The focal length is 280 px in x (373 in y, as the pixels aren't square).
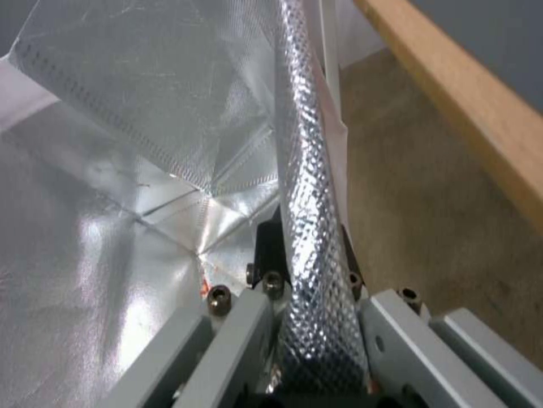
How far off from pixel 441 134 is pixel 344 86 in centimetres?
52.2

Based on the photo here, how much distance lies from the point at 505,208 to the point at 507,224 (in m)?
0.043

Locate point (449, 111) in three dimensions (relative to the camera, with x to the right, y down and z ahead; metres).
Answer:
(0.142, -0.057, 0.219)

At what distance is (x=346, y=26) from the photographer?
145.3 centimetres

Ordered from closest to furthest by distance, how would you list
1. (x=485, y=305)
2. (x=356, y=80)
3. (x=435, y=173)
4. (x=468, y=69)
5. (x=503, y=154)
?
(x=503, y=154) < (x=468, y=69) < (x=485, y=305) < (x=435, y=173) < (x=356, y=80)

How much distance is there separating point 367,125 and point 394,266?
0.547 meters

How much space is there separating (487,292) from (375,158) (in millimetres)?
527

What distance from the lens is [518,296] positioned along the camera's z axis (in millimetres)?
750

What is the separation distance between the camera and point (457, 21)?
26.3 centimetres

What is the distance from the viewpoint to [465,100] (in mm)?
210

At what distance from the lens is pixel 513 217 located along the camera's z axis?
2.785ft

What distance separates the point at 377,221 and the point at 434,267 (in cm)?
21.8

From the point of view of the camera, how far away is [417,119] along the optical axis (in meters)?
1.160

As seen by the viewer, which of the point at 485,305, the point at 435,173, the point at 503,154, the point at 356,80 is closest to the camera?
the point at 503,154

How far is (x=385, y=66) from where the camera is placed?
4.562ft

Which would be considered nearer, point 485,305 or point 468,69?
point 468,69

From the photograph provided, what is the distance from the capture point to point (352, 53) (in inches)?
60.71

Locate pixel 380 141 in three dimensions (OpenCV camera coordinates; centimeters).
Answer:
(46.2, -20.6, 117.9)

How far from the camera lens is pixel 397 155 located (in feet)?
3.652

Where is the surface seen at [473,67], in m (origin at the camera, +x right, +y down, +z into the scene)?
(0.165, -0.085, 0.225)

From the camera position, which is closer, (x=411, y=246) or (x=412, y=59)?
(x=412, y=59)

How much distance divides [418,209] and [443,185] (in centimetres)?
11.6
